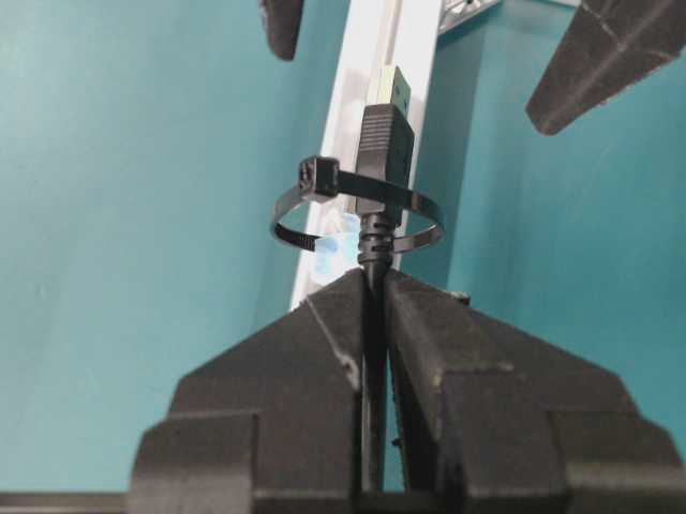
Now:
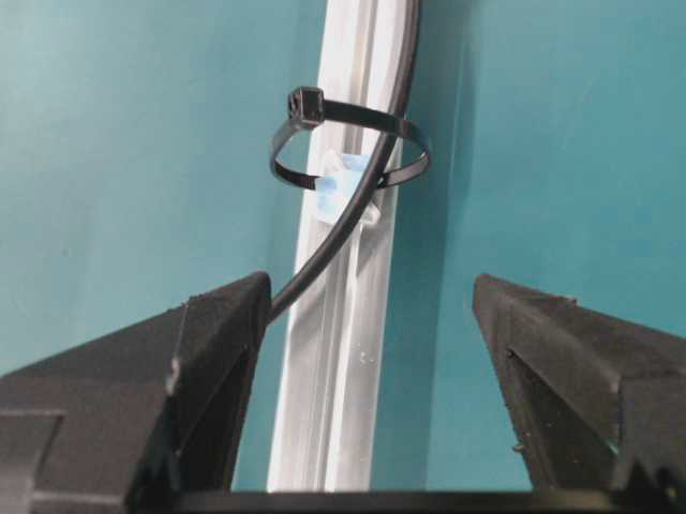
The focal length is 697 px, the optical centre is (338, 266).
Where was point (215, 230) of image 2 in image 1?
[202, 280]
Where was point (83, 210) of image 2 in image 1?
[61, 246]
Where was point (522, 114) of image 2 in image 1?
[532, 184]
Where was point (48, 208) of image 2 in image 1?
[25, 240]
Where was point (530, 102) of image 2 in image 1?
[541, 172]
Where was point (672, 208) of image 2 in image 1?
[679, 295]
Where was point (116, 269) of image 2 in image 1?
[91, 312]
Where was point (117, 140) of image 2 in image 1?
[106, 175]
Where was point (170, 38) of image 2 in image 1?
[173, 71]
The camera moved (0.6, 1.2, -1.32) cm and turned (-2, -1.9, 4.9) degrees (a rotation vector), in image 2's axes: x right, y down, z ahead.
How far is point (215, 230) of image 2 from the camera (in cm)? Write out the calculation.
In image 1: (202, 280)
Lens distortion: small
Without the rotation = (202, 280) rotated by (2, 1.9, -4.9) degrees = (227, 266)
Disparity in y = 266 − 230 = 36 px
Pixels from centre = 266 − 266 = 0 px
Depth = (focal length × move down − pixels from centre × move ahead) ÷ disparity = (697 × 1.2 − 0 × (-1.32)) ÷ 36 = (836.4 − 0) ÷ 36 = 836.4 ÷ 36 = 23.2 cm
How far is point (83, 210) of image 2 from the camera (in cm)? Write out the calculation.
In image 1: (61, 246)
Lens distortion: small
Without the rotation = (61, 246) rotated by (2, 1.9, -4.9) degrees = (85, 245)
Disparity in y = 245 − 210 = 35 px
Pixels from centre = 245 − 266 = -21 px
Depth = (focal length × move down − pixels from centre × move ahead) ÷ disparity = (697 × 1.2 − (-21) × (-1.32)) ÷ 35 = (836.4 − 27.72) ÷ 35 = 808.68 ÷ 35 = 23.1 cm
